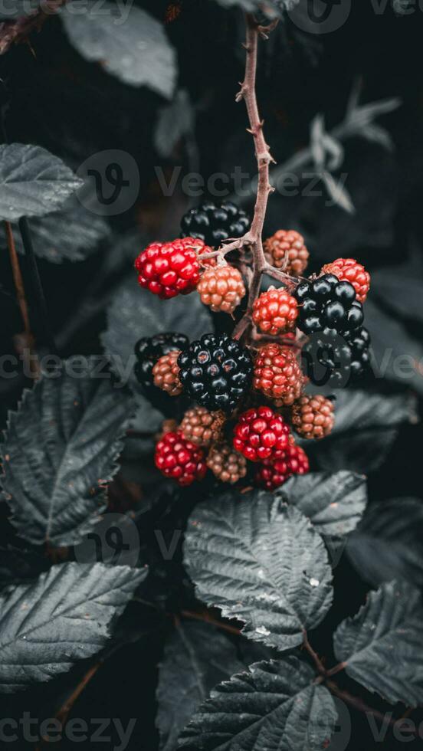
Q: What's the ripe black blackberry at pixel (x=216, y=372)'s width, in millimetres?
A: 19 millimetres.
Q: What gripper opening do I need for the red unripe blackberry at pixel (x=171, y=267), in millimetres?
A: 15 millimetres.
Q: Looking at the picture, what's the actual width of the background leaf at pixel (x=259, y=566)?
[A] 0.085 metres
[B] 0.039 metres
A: B
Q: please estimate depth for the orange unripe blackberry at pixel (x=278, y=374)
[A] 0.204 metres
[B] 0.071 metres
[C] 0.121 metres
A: A
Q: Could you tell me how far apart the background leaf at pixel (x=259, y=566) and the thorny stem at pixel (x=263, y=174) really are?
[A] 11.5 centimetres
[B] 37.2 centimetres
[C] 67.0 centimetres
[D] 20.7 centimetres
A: A
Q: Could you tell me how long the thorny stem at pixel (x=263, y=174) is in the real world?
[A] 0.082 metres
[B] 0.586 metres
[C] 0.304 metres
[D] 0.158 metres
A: A
